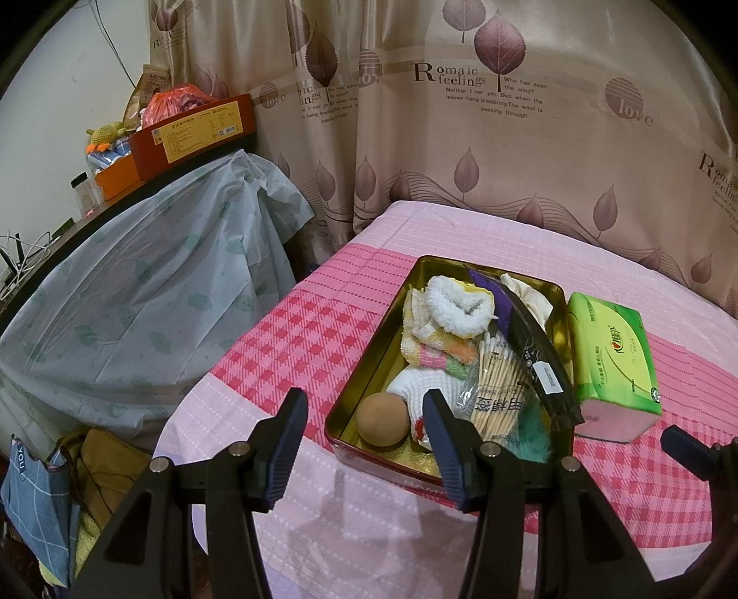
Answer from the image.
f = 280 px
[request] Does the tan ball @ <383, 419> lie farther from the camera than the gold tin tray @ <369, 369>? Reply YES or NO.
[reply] NO
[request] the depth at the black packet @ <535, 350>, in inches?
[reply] 6.7
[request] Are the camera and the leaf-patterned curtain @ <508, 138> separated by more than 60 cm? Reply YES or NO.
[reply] NO
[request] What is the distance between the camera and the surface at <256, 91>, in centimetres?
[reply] 54.7
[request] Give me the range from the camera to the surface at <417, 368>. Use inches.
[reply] 8.9
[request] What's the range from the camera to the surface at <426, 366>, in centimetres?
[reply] 22.5
